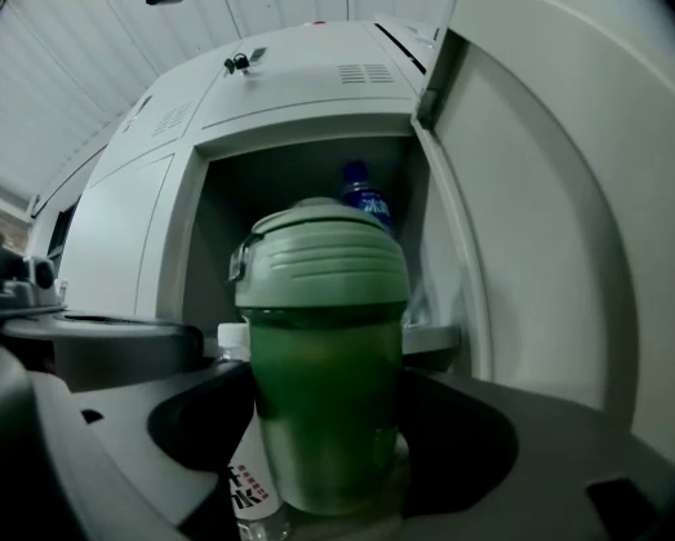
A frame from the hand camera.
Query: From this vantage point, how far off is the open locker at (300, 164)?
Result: Approximately 25.4 centimetres
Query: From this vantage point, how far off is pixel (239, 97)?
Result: Approximately 18.6 centimetres
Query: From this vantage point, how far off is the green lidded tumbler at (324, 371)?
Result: Approximately 7.8 centimetres
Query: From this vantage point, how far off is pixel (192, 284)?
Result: Approximately 18.0 centimetres
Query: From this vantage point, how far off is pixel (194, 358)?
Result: Approximately 9.0 centimetres
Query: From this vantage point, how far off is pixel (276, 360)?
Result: Approximately 8.3 centimetres
